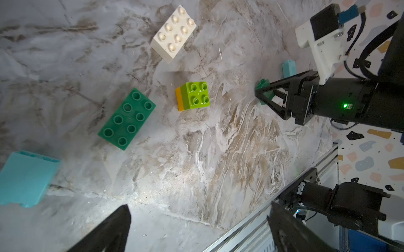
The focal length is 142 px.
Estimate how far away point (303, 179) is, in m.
0.405
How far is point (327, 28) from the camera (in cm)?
19.1
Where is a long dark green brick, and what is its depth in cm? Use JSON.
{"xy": [126, 119], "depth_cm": 16.1}
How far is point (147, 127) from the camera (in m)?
0.191
